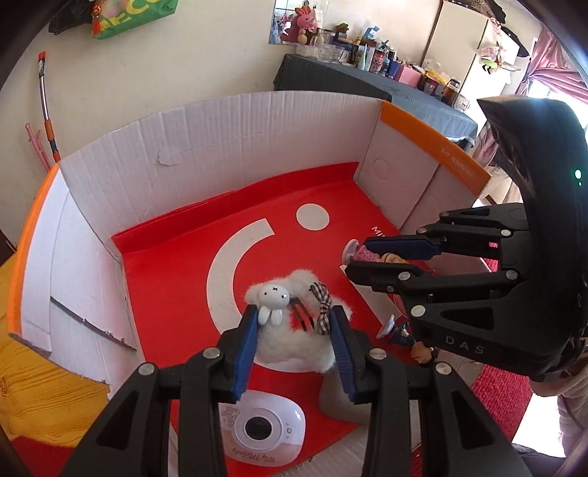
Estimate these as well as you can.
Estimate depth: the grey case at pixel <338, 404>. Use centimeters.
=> 10.7 cm
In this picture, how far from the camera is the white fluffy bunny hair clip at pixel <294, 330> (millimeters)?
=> 112 mm
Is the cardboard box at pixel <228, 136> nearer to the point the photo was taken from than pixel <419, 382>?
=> no
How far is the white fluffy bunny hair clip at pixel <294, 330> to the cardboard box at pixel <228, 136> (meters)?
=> 0.138 m
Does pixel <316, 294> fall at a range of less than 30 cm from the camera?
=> yes
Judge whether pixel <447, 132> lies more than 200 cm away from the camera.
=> no
